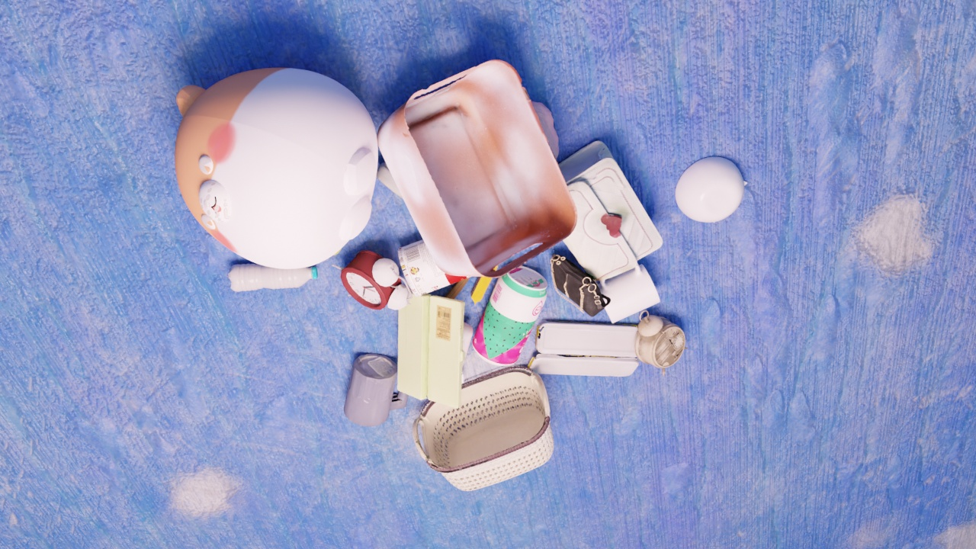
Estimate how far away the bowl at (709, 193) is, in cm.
116.0
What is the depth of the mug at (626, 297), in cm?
121.4
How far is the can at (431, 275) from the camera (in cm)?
113.8
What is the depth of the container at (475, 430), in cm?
128.5
